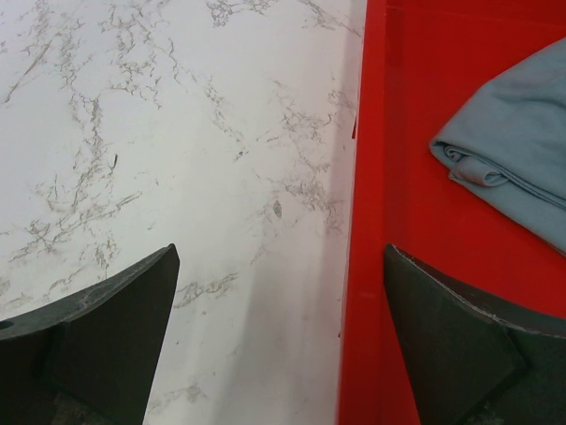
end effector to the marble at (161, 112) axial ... 0.170 m
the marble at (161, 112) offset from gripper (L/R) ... 0.096 m left
